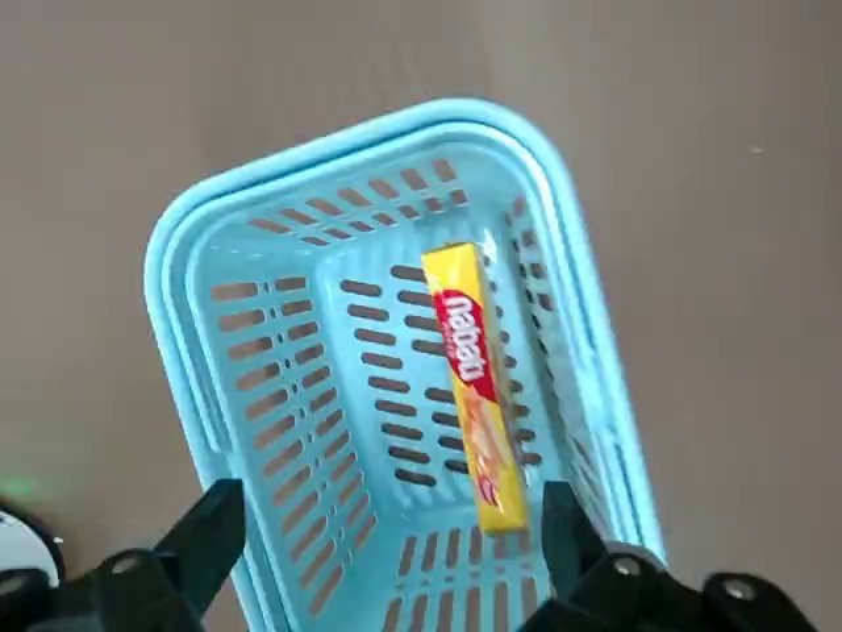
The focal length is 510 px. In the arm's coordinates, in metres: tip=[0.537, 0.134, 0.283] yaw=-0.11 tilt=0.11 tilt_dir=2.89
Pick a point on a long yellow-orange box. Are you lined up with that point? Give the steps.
Long yellow-orange box: at (478, 382)
Spot straight below the gripper: (447, 367)
Gap right in the image ~ 0.020 m
Gap up in the image ~ -0.009 m
Image right, in the arm's axes = (cos(yaw), sin(yaw)) = (cos(-0.11), sin(-0.11)) = (0.994, -0.110)
Image up, in the arm's axes = (-sin(yaw), cos(yaw)) = (0.110, 0.994)
Move = gap right * image right + gap up * image up = 0.020 * (0.994, -0.110) + (-0.009) * (0.110, 0.994) = (0.019, -0.011) m
Target = tip + move = (0.537, 0.134) + (0.019, -0.011) = (0.556, 0.123) m
Distance to move = sqrt(0.019**2 + (-0.011)**2) = 0.022 m
Lined up (within 0.02 m)? 0.022 >= 0.02, so no
